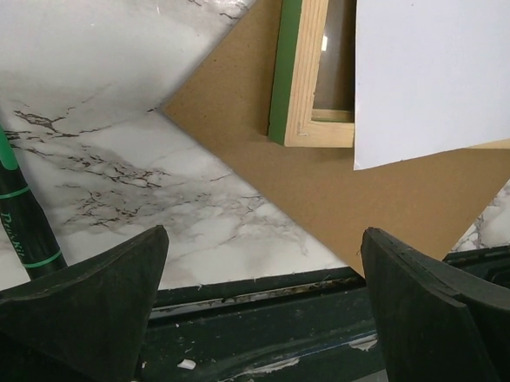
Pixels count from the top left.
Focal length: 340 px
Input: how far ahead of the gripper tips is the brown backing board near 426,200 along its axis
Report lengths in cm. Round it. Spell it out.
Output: eleven centimetres
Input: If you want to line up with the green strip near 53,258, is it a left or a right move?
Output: left
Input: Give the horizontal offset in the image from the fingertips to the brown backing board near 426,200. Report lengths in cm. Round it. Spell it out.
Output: fourteen centimetres right
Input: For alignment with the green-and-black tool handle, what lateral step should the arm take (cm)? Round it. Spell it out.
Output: eleven centimetres left
